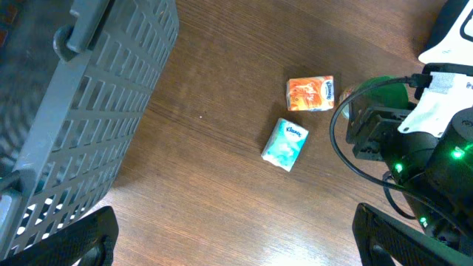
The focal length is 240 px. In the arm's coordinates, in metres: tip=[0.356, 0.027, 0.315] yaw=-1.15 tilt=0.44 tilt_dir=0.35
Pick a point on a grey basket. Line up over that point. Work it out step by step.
Grey basket: pixel (97, 94)
Going straight down, the gripper lands at: (231, 150)
Gap right in the picture ≈ -0.120 m
Gap up in the picture ≈ 0.066 m
Picture right, in the arm's axes = (cos(yaw), sin(yaw)) = (cos(-1.15), sin(-1.15)) = (0.408, -0.913)
Picture up, in the arm's axes = (-sin(yaw), cos(yaw)) = (0.913, 0.408)
Move = gap right · picture right + gap up · picture up = -0.120 · (0.408, -0.913) + 0.066 · (0.913, 0.408) = (0.011, 0.136) m
Goal = tip + move = (0.356, 0.027) + (0.011, 0.136) = (0.367, 0.163) m
Length of the move = √(0.011² + 0.136²) = 0.136 m
Already lined up (within 0.02 m)? 0.136 ≥ 0.02, so no
